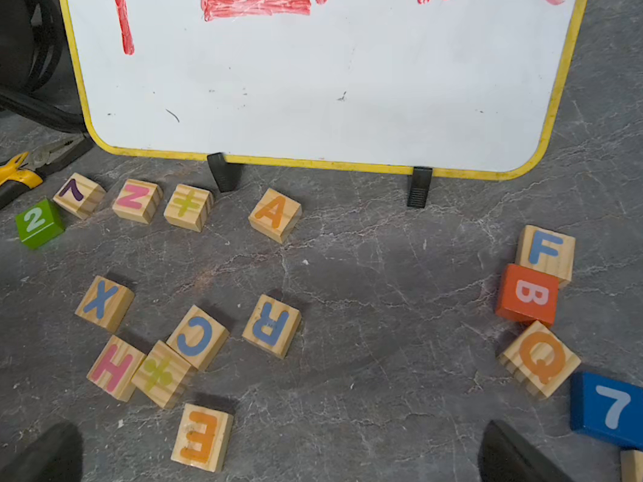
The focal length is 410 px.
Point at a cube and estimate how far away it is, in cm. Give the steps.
Pixel: (41, 225)
Edges: (19, 236), (58, 213)
Apparent size = sqrt((58 - 19)^2 + (236 - 213)^2) = 45 px
Actual size: about 3.6 cm
Distance from the camera = focal length * actual size / apparent size = 410 * 3.6 / 45 = 32.8 cm
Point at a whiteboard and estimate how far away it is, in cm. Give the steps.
Pixel: (369, 80)
Edges: (67, 24), (578, 24)
Apparent size = 578 - 67 = 511 px
Actual size: about 35.5 cm
Distance from the camera = focal length * actual size / apparent size = 410 * 35.5 / 511 = 28.5 cm
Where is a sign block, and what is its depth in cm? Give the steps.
Pixel: (608, 405)
Edges: (601, 439), (619, 380)
Apparent size = sqrt((619 - 601)^2 + (439 - 380)^2) = 62 px
Actual size: about 3.2 cm
Distance from the camera = focal length * actual size / apparent size = 410 * 3.2 / 62 = 21.2 cm
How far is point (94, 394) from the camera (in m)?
0.282
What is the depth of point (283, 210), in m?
0.314
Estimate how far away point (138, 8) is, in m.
0.303
